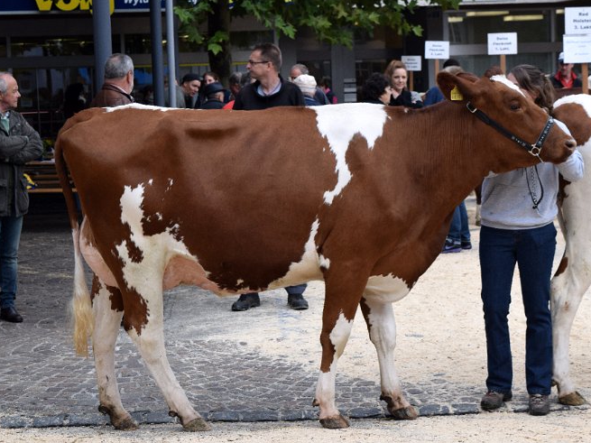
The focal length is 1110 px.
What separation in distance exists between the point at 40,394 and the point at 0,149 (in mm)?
2994

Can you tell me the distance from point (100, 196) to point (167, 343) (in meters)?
2.80

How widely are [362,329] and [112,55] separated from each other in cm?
303

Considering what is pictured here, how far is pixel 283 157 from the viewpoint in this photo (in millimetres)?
6335

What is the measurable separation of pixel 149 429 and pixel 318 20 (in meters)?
13.0

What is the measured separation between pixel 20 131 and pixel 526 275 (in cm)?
517

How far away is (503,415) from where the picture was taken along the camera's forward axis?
6.64 meters

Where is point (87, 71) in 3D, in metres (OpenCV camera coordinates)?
(-4.80, -3.45, 25.64)

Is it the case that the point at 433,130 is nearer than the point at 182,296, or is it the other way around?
the point at 433,130

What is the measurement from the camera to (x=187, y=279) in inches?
259

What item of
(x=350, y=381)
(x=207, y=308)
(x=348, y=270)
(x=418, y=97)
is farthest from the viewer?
(x=418, y=97)

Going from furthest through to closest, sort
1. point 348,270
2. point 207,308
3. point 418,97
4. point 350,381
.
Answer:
point 418,97
point 207,308
point 350,381
point 348,270

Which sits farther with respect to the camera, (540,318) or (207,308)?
(207,308)

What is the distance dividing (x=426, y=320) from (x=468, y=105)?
351 cm

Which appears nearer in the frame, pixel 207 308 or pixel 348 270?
pixel 348 270

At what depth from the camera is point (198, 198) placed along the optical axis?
20.6ft

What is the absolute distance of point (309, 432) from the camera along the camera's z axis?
247 inches

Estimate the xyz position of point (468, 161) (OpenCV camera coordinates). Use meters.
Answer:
(1.02, -0.35, 6.52)

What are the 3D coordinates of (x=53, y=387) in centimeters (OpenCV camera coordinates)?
(-165, 113, 758)

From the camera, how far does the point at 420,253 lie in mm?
6518

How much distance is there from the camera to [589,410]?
670cm

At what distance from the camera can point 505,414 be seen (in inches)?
262

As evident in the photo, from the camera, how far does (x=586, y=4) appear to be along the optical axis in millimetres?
30640
